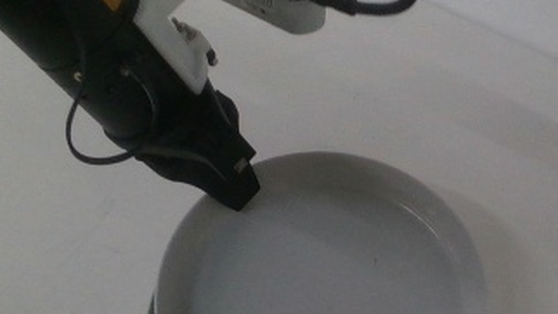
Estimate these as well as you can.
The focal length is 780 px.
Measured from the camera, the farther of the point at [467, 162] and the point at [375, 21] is the point at [375, 21].
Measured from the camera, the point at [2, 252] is 50.6 cm away.
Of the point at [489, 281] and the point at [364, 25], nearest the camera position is the point at [489, 281].
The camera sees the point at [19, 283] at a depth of 48.7 cm.
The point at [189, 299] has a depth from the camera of 46.7 cm.
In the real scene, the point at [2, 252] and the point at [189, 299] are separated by 12.9 cm, point to point.
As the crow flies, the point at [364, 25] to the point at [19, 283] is 34.4 cm.
